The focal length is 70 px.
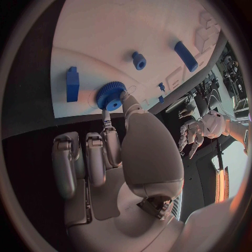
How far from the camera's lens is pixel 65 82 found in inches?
2.61

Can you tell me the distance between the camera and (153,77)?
143 millimetres

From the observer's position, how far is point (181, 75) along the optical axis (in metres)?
0.163

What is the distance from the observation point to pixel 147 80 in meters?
0.143

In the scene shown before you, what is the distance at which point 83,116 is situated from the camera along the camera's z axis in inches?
6.14

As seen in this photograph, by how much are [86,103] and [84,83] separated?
0.144ft

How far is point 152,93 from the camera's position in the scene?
0.213m

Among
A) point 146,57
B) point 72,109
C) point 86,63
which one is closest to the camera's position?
point 86,63

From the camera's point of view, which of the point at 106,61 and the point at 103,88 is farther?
the point at 103,88

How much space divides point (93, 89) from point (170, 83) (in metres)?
0.221

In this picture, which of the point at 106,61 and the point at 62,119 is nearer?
the point at 106,61

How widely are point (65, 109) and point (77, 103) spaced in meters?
0.027

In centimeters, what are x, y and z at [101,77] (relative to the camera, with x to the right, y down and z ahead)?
(-3.3, -5.6, 9.1)

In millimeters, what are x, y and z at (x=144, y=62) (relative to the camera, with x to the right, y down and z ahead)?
(24, -60, 69)

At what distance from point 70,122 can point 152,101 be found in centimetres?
31.6

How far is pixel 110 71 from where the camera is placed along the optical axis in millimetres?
88

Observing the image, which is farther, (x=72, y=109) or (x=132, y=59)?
(x=72, y=109)

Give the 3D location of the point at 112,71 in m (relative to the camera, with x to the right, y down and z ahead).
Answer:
(-0.017, -0.062, 0.090)

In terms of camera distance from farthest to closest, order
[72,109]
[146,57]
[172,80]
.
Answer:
[172,80] > [72,109] > [146,57]

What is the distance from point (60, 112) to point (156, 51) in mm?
181

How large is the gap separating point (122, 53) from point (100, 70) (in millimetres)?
33

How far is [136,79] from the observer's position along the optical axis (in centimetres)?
12.7

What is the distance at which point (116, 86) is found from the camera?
10.8 cm
